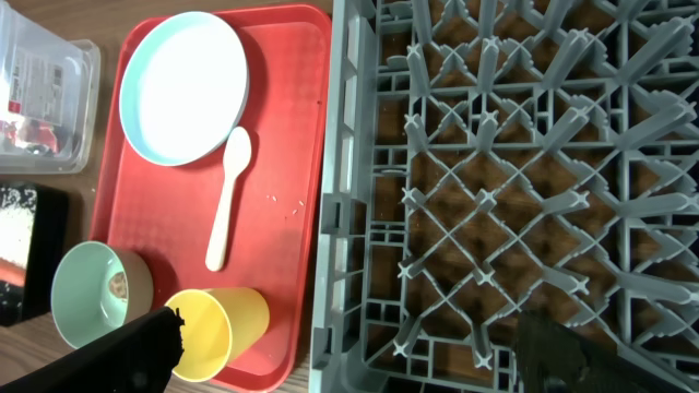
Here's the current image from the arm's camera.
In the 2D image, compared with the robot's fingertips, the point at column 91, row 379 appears lower.
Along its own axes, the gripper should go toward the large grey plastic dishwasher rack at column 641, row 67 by 21.4 cm to the right and 5.0 cm up.
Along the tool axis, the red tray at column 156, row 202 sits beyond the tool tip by 31.3 cm.
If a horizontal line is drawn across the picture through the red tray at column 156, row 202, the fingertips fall below it.
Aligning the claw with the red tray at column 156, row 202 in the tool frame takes 23.2 cm to the left and 11.4 cm down.
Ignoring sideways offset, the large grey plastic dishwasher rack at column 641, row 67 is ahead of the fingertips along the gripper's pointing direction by 20.1 cm.
